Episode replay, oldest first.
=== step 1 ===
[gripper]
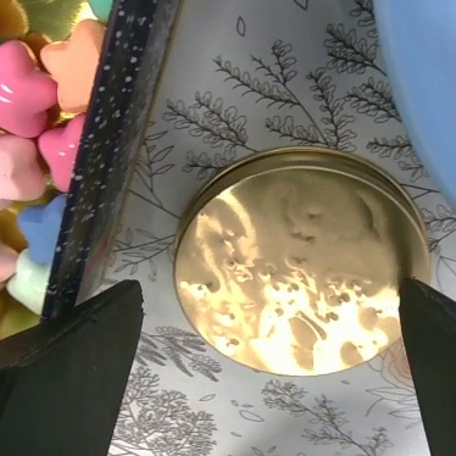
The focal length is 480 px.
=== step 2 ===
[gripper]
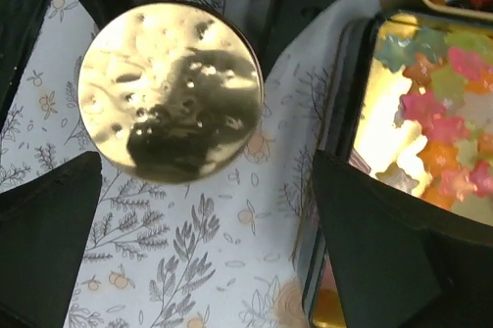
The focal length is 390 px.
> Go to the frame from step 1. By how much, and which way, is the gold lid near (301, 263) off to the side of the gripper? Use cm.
Right by 0.9 cm
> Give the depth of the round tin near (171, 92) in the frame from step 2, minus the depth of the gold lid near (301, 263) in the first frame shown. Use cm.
2.7 cm
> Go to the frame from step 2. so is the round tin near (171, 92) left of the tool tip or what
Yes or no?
Yes
